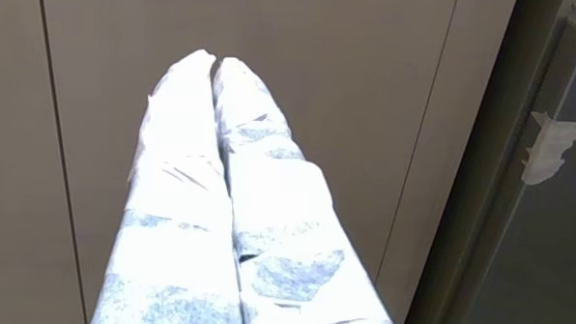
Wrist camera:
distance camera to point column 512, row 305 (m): 1.252
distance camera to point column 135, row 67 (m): 0.904
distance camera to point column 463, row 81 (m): 1.031
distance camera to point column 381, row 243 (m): 1.257
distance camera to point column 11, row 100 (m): 0.908
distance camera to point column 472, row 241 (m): 1.188
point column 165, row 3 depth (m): 0.847
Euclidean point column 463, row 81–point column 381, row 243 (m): 0.369
